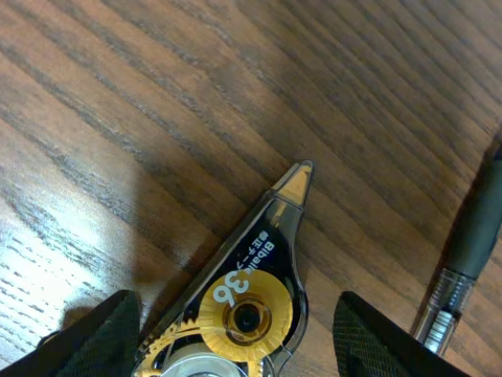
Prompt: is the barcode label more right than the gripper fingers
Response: yes

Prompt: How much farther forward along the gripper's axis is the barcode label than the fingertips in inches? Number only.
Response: 0.5

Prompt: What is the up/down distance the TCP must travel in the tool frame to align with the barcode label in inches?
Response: 0.7 down

